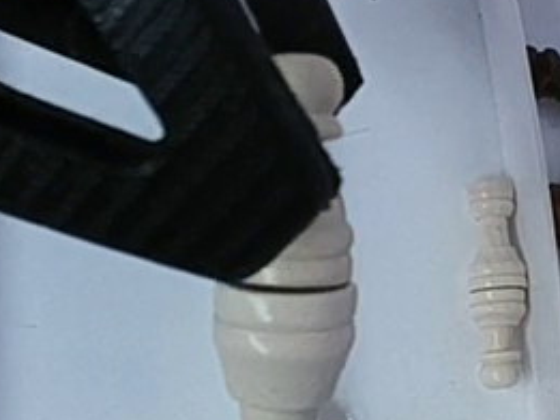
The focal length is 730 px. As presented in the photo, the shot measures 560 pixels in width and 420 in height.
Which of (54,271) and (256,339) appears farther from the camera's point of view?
(54,271)

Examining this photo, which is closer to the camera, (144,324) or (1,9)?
(1,9)

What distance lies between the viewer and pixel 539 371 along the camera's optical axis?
0.618ft

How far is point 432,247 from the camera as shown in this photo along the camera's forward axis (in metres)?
0.208

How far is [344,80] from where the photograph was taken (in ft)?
0.328

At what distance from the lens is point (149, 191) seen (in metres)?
0.064

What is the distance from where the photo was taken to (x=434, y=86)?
0.712 ft

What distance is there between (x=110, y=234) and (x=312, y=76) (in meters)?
0.038

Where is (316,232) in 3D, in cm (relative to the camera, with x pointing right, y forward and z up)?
(0.4, 8.2, -0.3)

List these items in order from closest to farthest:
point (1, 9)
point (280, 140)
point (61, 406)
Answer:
point (280, 140) → point (1, 9) → point (61, 406)

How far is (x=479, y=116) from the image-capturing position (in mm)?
214

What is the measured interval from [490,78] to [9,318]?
16.2 cm

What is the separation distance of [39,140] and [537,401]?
17.1cm

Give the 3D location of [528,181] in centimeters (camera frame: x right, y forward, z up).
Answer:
(6.7, 19.0, 0.7)

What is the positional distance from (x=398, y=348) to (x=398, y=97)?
7.4 centimetres

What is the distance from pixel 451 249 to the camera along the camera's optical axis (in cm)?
20.8

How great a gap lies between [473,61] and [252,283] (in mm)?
161

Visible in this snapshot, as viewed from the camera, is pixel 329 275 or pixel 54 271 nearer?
pixel 329 275

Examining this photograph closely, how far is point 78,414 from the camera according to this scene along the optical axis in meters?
0.200

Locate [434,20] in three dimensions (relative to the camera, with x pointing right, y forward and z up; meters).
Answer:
(0.049, 0.221, 0.059)

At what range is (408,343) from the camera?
0.664 feet

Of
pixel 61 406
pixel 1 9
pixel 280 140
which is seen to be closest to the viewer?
pixel 280 140
